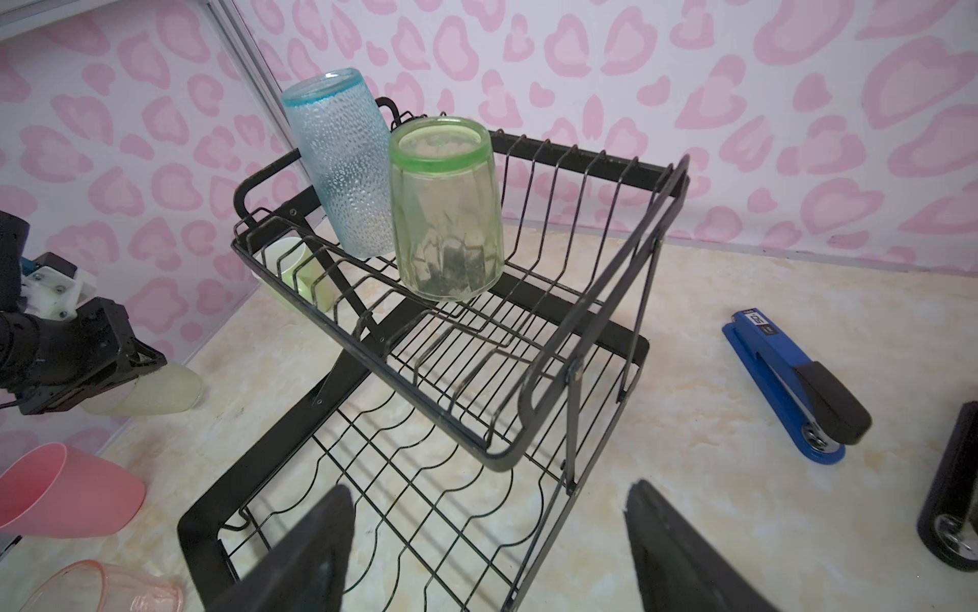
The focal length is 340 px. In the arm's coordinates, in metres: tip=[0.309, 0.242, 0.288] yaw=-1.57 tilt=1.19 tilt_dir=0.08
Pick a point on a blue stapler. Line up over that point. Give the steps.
Blue stapler: pixel (826, 419)
Going straight down, the gripper lands at: (546, 588)
Error right in the image ≈ 0.258 m
Error up in the image ≈ 0.099 m
Image right, in the arm's axes = (cos(yaw), sin(yaw)) = (cos(-1.57), sin(-1.57)) = (0.001, -1.000)
Image up, in the arm's axes = (-sin(yaw), cos(yaw)) = (1.000, 0.001)
Move = error right · image right + error up · image up = 0.258 · (0.001, -1.000) + 0.099 · (1.000, 0.001) = (0.099, -0.258) m
Goal = tip + move = (0.309, 0.242) + (0.099, -0.258) = (0.408, -0.016) m
Distance to move = √(0.099² + (-0.258)²) = 0.276 m
Lined up to begin with (within 0.02 m)? 0.276 ≥ 0.02, so no
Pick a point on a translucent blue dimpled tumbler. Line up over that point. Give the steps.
Translucent blue dimpled tumbler: pixel (341, 132)
Going straight down, the gripper lands at: (546, 588)
Error right in the image ≈ -0.094 m
Error up in the image ≈ 0.217 m
Image right, in the arm's axes = (cos(yaw), sin(yaw)) = (cos(-1.57), sin(-1.57)) = (0.001, -1.000)
Image up, in the arm's axes = (-sin(yaw), cos(yaw)) = (1.000, 0.001)
Move = error right · image right + error up · image up = -0.094 · (0.001, -1.000) + 0.217 · (1.000, 0.001) = (0.217, 0.094) m
Goal = tip + move = (0.309, 0.242) + (0.217, 0.094) = (0.526, 0.336) m
Distance to move = √(0.217² + 0.094²) = 0.236 m
Lined up to begin with (within 0.02 m)? 0.236 ≥ 0.02, so no
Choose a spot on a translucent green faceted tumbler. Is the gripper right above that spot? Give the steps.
Translucent green faceted tumbler: pixel (446, 211)
Going straight down, the gripper lands at: (546, 588)
Error right in the image ≈ -0.022 m
Error up in the image ≈ 0.148 m
Image right, in the arm's axes = (cos(yaw), sin(yaw)) = (cos(-1.57), sin(-1.57)) = (0.001, -1.000)
Image up, in the arm's axes = (-sin(yaw), cos(yaw)) = (1.000, 0.001)
Move = error right · image right + error up · image up = -0.022 · (0.001, -1.000) + 0.148 · (1.000, 0.001) = (0.148, 0.022) m
Goal = tip + move = (0.309, 0.242) + (0.148, 0.022) = (0.457, 0.264) m
Distance to move = √(0.148² + 0.022²) = 0.150 m
Lined up (within 0.02 m)? 0.150 ≥ 0.02, so no
